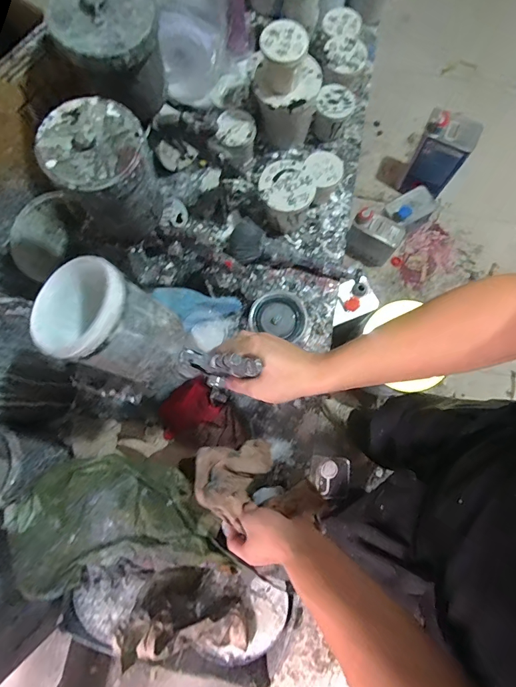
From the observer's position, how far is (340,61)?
26.18 inches

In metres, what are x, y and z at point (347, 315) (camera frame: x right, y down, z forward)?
(0.248, -0.077, 1.047)

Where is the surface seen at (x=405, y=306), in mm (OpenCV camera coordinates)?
(420, -106, 1066)

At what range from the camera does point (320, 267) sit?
2.218 feet

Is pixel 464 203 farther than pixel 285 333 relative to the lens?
Yes

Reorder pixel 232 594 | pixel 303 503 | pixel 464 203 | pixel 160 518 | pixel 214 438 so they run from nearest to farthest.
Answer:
pixel 303 503 → pixel 160 518 → pixel 214 438 → pixel 232 594 → pixel 464 203

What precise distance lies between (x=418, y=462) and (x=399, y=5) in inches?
64.17

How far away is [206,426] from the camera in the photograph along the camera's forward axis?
656 millimetres

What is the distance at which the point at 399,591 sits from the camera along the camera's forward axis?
506 millimetres

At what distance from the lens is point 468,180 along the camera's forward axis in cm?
133.3

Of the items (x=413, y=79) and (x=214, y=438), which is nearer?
(x=214, y=438)

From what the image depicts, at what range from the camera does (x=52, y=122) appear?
1.207 feet

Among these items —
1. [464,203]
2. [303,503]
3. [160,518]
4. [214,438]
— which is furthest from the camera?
[464,203]

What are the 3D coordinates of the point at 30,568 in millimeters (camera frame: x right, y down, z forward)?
(-327, 325, 573)

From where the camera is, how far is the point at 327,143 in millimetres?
729

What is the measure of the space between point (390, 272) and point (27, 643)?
1425mm

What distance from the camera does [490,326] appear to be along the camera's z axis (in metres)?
0.348

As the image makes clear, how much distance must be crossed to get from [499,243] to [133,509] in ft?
4.651

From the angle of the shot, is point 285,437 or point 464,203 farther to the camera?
point 464,203

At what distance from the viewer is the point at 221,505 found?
0.537 meters

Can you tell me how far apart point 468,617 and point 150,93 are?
1.952 ft

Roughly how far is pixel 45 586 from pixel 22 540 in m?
0.089
